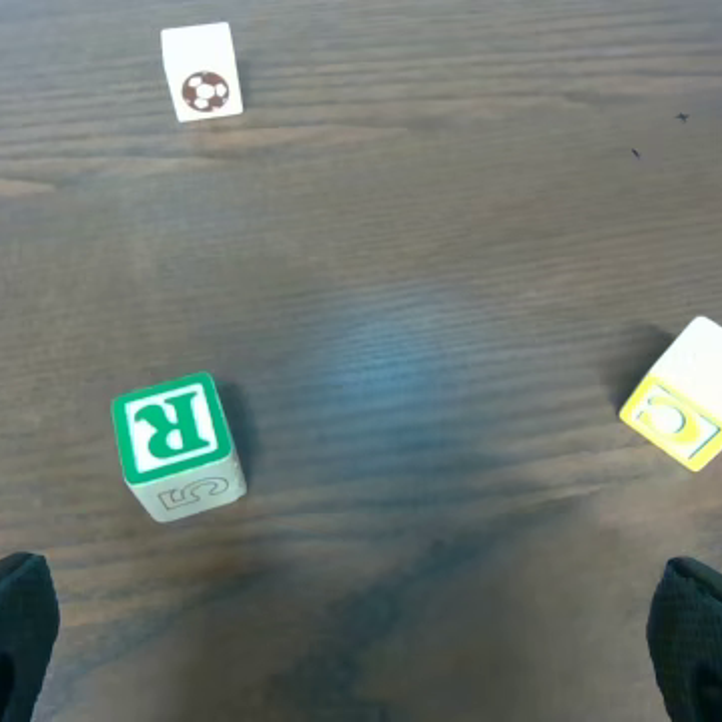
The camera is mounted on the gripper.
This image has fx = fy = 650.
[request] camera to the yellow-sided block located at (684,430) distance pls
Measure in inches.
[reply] 7.8
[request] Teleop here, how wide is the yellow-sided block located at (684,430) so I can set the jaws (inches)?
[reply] 1.1
